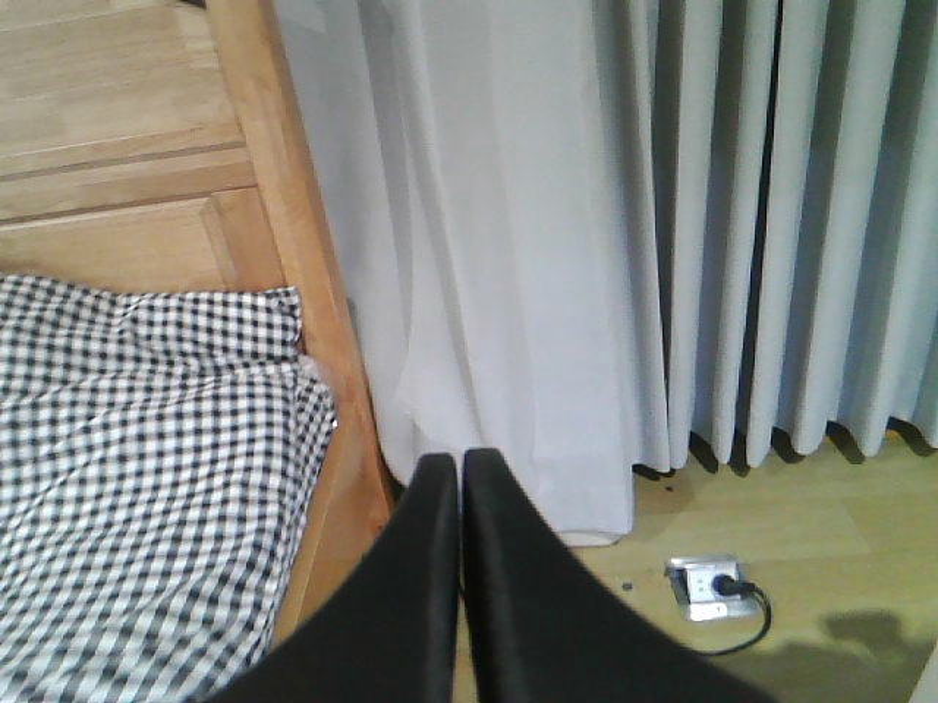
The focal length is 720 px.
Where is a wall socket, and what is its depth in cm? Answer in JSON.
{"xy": [692, 574], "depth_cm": 119.9}
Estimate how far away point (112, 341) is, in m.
0.946
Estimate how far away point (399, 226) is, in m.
1.089
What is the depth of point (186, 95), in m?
0.894
